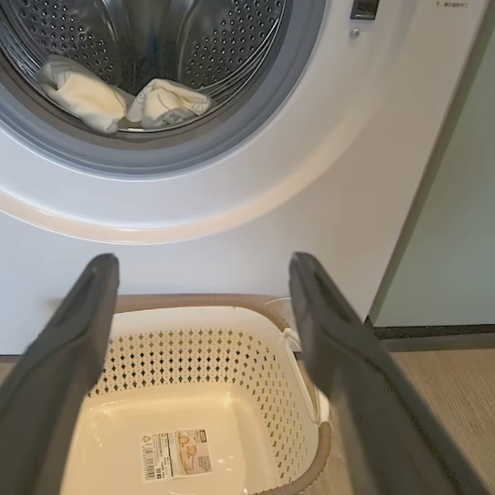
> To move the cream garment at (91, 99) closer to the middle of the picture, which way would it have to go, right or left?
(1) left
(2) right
2
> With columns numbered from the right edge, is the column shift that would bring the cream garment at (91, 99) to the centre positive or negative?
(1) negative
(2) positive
1
